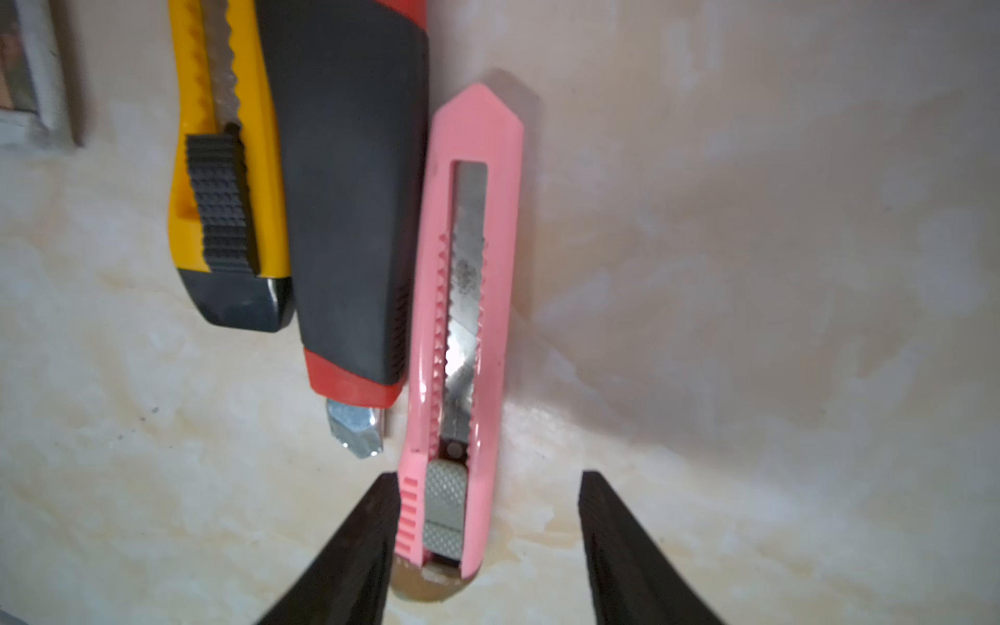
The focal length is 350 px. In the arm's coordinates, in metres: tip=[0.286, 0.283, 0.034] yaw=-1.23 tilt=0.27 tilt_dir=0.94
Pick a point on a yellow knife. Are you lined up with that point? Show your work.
Yellow knife: at (233, 162)
Spot straight below the gripper: (496, 471)
Offset right in the picture ~ -0.069 m
Offset up in the picture ~ 0.082 m
Picture right, in the arm's axes = (cos(yaw), sin(yaw)) = (cos(-1.23), sin(-1.23)) = (0.334, -0.942)
Picture up, in the arm's axes = (-sin(yaw), cos(yaw)) = (0.942, 0.334)
Move = offset right * picture right + offset up * picture up = -0.069 * (0.334, -0.942) + 0.082 * (0.942, 0.334) = (0.054, 0.092) m
Goal = tip + move = (0.286, 0.283) + (0.054, 0.092) = (0.340, 0.375) m
Distance to move = sqrt(0.054**2 + 0.092**2) = 0.107 m
Lined up (within 0.02 m)? 0.107 >= 0.02, so no
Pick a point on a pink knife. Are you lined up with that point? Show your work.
Pink knife: at (459, 303)
Spot straight below the gripper: (496, 471)
Offset right in the picture ~ -0.012 m
Offset up in the picture ~ 0.047 m
Picture right, in the arm's axes = (cos(yaw), sin(yaw)) = (cos(-1.23), sin(-1.23)) = (0.334, -0.942)
Picture up, in the arm's axes = (-sin(yaw), cos(yaw)) = (0.942, 0.334)
Move = offset right * picture right + offset up * picture up = -0.012 * (0.334, -0.942) + 0.047 * (0.942, 0.334) = (0.040, 0.027) m
Goal = tip + move = (0.286, 0.283) + (0.040, 0.027) = (0.326, 0.310) m
Distance to move = sqrt(0.040**2 + 0.027**2) = 0.048 m
Lined up (within 0.02 m)? 0.048 >= 0.02, so no
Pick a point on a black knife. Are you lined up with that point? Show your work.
Black knife: at (351, 216)
Spot straight below the gripper: (496, 471)
Offset right in the picture ~ -0.038 m
Offset up in the picture ~ 0.070 m
Picture right, in the arm's axes = (cos(yaw), sin(yaw)) = (cos(-1.23), sin(-1.23)) = (0.334, -0.942)
Picture up, in the arm's axes = (-sin(yaw), cos(yaw)) = (0.942, 0.334)
Move = offset right * picture right + offset up * picture up = -0.038 * (0.334, -0.942) + 0.070 * (0.942, 0.334) = (0.053, 0.059) m
Goal = tip + move = (0.286, 0.283) + (0.053, 0.059) = (0.339, 0.342) m
Distance to move = sqrt(0.053**2 + 0.059**2) = 0.079 m
Lined up (within 0.02 m)? 0.079 >= 0.02, so no
